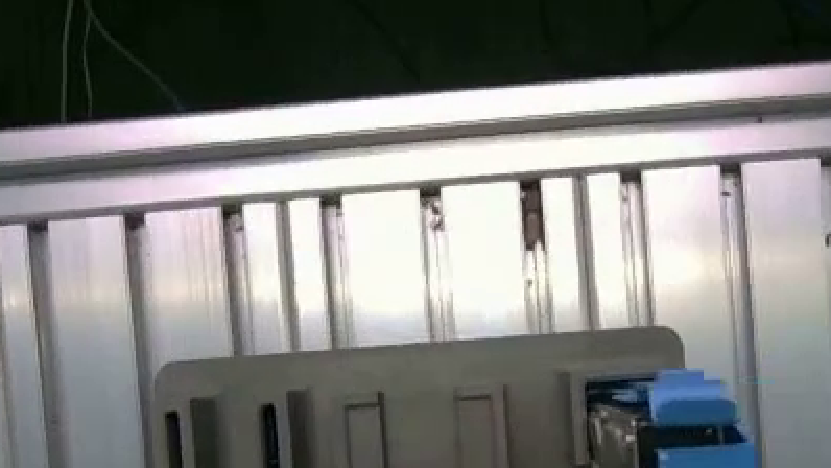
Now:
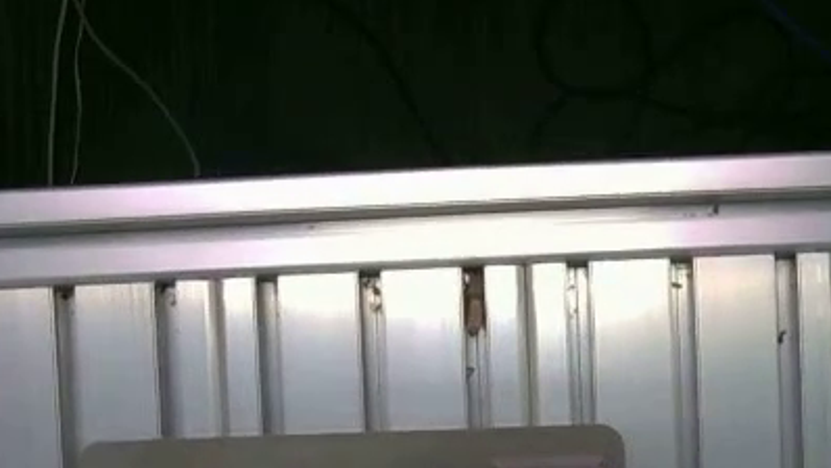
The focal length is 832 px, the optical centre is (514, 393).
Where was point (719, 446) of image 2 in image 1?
[773, 345]
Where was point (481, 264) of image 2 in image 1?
[537, 177]
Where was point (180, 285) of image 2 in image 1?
[247, 208]
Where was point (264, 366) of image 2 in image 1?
[331, 285]
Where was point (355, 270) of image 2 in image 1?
[417, 188]
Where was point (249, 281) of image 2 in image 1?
[314, 202]
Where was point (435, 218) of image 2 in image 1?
[491, 135]
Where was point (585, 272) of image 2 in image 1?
[638, 184]
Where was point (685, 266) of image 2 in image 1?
[734, 174]
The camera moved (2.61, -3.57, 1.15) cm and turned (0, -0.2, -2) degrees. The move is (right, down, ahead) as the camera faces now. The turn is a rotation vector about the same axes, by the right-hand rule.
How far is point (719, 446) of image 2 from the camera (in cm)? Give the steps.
In image 1: (773, 345)
Lens distortion: small
With the camera's turn undone = (773, 345) rotated by (0, 0.2, 2) degrees = (778, 354)
Shift in y = 354 − 446 = -92 px
Pixels from centre = 354 − 393 = -39 px
Depth = (focal length × move down − pixels from centre × move ahead) ÷ shift = (832 × (-3.57) − (-39) × 1.15) ÷ (-92) = (-2970.24 − (-44.85)) ÷ (-92) = -2925.39 ÷ (-92) = 31.8 cm
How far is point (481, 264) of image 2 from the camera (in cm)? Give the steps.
In image 1: (537, 177)
Lens distortion: small
With the camera's turn undone = (537, 177) rotated by (0, 0.2, 2) degrees = (547, 178)
Shift in y = 178 − 264 = -86 px
Pixels from centre = 178 − 393 = -215 px
Depth = (focal length × move down − pixels from centre × move ahead) ÷ shift = (832 × (-3.57) − (-215) × 1.15) ÷ (-86) = (-2970.24 − (-247.25)) ÷ (-86) = -2722.99 ÷ (-86) = 31.7 cm
